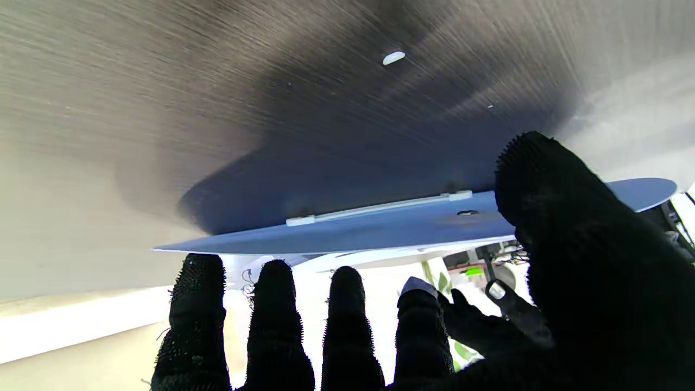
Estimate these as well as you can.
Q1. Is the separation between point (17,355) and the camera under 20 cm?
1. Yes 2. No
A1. 2. No

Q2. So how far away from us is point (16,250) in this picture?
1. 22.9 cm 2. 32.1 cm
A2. 1. 22.9 cm

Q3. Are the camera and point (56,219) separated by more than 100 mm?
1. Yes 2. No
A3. 1. Yes

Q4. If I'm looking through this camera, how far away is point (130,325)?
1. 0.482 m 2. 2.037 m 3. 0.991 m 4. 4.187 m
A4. 1. 0.482 m

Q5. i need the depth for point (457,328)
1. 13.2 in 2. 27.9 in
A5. 1. 13.2 in

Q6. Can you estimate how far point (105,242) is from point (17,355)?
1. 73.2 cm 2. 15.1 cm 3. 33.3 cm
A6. 3. 33.3 cm

